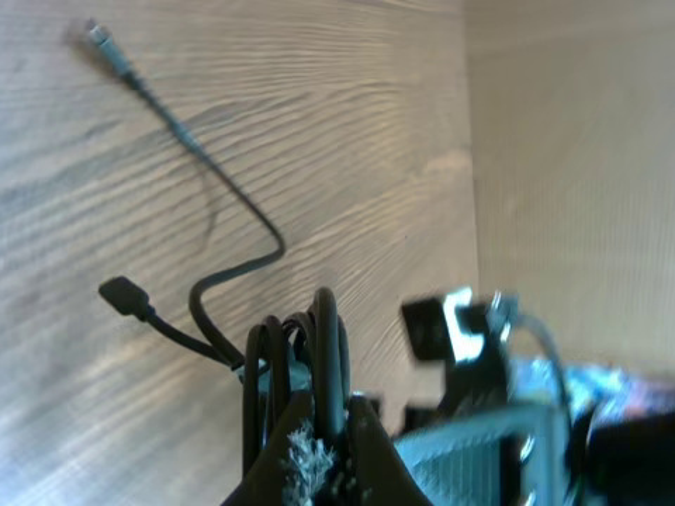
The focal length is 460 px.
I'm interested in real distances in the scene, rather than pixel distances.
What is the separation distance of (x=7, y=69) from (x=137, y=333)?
0.148m

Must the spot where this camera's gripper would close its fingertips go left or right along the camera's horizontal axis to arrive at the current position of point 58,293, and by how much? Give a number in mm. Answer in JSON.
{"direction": "left", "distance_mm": 140}

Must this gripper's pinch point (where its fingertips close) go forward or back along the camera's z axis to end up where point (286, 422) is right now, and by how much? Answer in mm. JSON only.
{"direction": "back", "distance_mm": 17}

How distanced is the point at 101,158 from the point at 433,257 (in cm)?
51.8

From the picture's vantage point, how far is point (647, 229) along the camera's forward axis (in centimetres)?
74.1

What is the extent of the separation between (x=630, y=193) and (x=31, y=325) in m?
0.818

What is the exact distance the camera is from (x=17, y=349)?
0.214m

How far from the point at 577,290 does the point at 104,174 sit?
2.695 feet

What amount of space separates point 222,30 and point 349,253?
24.1 cm

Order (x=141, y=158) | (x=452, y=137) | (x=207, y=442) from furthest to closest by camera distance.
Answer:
(x=452, y=137), (x=207, y=442), (x=141, y=158)

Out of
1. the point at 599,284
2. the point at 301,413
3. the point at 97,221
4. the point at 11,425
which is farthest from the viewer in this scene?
the point at 599,284

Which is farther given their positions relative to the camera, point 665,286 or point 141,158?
point 665,286

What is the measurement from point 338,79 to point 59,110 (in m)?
0.274

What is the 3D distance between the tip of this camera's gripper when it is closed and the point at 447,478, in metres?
0.096

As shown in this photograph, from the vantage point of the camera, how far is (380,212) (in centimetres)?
53.0

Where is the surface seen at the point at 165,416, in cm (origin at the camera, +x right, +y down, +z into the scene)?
(-10.8, 10.3, 28.7)

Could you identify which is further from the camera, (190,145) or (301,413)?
(190,145)

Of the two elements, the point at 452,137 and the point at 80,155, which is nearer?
the point at 80,155

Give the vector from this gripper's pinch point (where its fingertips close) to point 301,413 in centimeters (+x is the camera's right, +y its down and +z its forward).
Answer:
(-0.6, -0.5, -1.5)

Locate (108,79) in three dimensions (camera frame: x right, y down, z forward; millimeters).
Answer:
(-124, -94, 246)

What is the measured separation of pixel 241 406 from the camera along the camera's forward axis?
0.345m

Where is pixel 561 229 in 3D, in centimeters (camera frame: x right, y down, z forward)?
(39.8, -4.1, 80.6)

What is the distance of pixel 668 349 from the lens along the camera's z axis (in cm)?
79.2

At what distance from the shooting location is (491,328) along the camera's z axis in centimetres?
25.5

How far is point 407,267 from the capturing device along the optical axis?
602 millimetres

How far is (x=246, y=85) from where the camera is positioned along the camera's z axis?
0.336 m

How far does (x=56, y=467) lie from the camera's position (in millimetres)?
232
